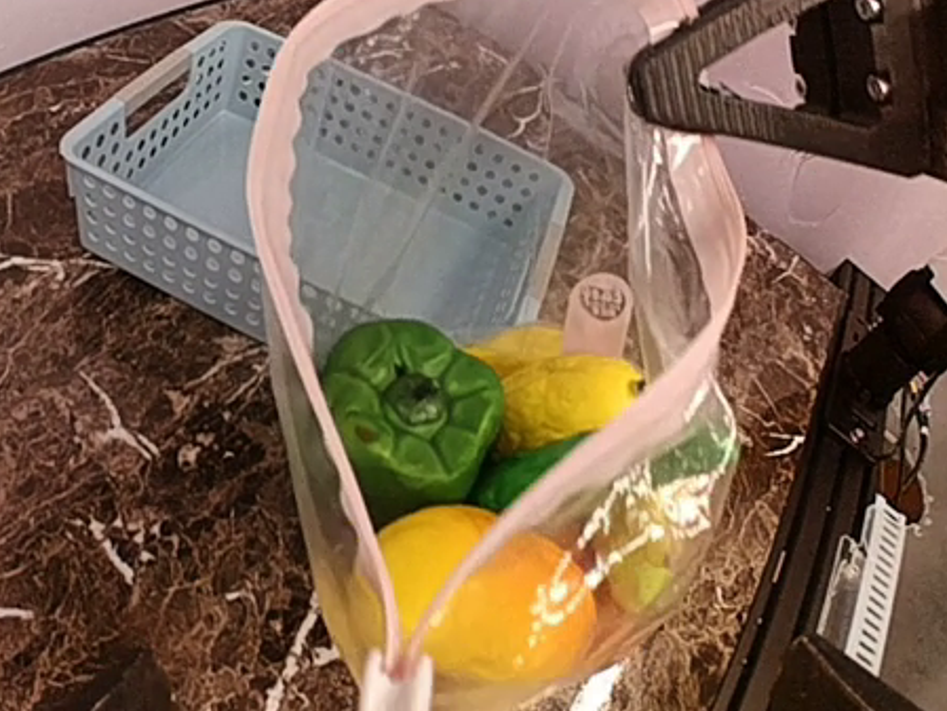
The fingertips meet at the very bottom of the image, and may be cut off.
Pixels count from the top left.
forward gap from the jaw tips along the tool axis to the zip-top bag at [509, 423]	172 mm
range to the food at [416, 406] from gripper tips	162 mm
the basket at [148, 212] forward offset from the jaw tips along the tool axis	304 mm
sideways offset of the zip-top bag from fingertips	Right by 15 mm
